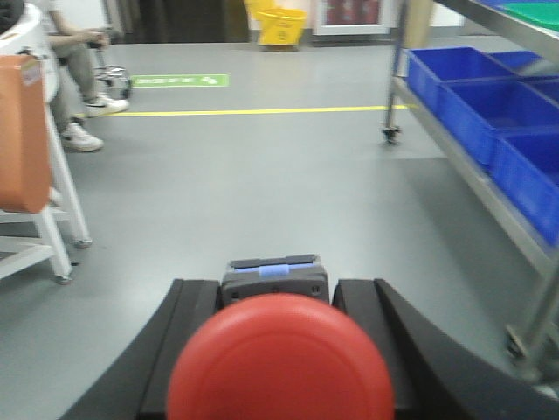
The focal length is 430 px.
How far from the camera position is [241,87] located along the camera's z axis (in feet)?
10.648

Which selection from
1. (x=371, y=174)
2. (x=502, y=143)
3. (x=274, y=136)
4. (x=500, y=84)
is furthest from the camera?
(x=274, y=136)

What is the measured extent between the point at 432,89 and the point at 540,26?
2.446ft

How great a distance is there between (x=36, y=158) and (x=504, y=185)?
4.597ft

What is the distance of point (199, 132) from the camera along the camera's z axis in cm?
262.2

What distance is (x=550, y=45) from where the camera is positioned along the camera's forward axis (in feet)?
3.426

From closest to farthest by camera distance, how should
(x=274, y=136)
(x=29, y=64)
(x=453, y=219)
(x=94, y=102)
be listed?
1. (x=29, y=64)
2. (x=453, y=219)
3. (x=274, y=136)
4. (x=94, y=102)

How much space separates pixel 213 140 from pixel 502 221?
5.460 feet

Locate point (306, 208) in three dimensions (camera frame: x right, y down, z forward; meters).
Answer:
(0.129, 0.060, 1.966)

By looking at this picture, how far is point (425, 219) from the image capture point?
6.228ft

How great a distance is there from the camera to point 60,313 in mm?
1480

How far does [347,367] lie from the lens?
0.075 meters

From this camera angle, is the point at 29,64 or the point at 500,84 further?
the point at 500,84

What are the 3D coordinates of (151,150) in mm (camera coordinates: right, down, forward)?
(-708, -256, 2437)

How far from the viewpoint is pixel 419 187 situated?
2.103 metres

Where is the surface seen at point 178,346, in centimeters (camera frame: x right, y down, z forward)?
(-2.0, 3.1, 8.8)

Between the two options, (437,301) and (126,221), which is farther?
(126,221)

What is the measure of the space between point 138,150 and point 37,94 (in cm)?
120.3

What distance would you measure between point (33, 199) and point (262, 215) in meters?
0.933

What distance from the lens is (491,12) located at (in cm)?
129.4

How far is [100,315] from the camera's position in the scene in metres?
1.472

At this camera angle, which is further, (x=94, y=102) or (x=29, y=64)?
(x=94, y=102)

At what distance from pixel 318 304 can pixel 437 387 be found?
0.024m
